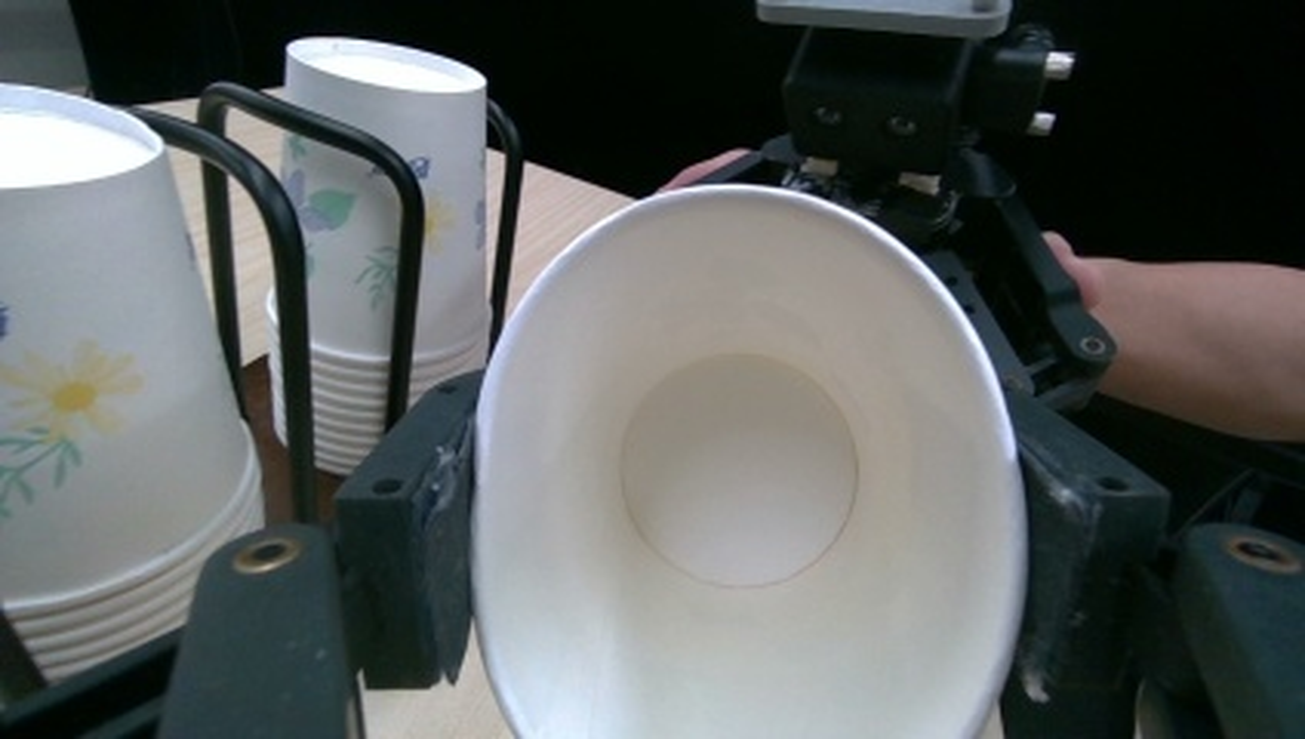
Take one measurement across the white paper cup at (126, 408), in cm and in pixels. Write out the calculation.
Real size ≈ 9.0 cm
Edge pixels: (126, 115), (126, 571)
Size in the image = 571 - 115 = 456 px
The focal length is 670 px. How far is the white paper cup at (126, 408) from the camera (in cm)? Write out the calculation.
Depth = focal length * real size / size in the image = 670 * 9.0 / 456 = 13.2 cm
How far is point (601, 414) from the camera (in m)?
0.101
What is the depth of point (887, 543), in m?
0.095
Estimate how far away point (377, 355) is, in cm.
20.5
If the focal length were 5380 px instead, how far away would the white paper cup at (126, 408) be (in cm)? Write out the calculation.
Depth = focal length * real size / size in the image = 5380 * 9.0 / 456 = 106.2 cm
